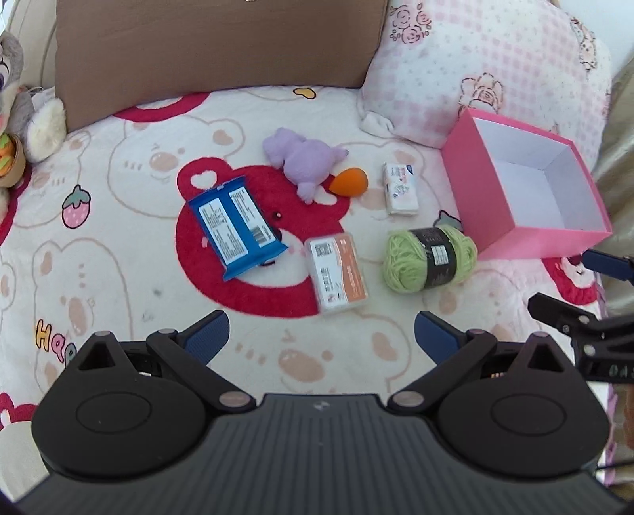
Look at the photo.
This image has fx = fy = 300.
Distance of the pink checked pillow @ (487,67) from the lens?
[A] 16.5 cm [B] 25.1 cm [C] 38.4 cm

[C]

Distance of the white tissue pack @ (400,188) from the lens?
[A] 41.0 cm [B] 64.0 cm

[A]

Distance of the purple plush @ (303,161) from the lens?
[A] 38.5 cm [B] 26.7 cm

[A]

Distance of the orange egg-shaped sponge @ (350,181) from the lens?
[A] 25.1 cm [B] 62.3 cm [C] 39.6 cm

[C]

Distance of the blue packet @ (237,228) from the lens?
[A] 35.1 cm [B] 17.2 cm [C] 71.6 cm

[A]

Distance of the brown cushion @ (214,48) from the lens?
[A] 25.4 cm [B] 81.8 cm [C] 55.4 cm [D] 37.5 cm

[D]

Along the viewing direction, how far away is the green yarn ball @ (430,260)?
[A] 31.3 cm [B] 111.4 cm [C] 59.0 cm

[A]

